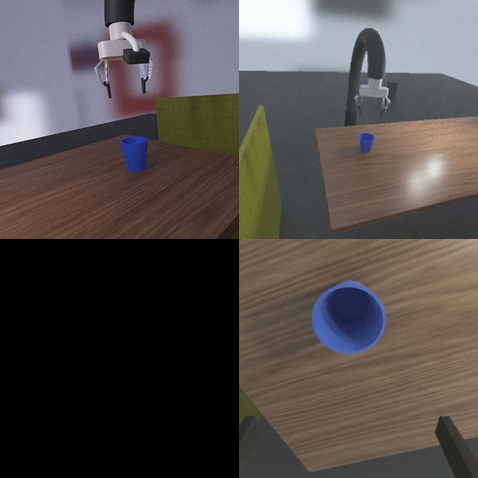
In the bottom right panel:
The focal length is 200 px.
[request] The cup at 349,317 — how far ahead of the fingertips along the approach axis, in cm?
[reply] approx. 20.5 cm
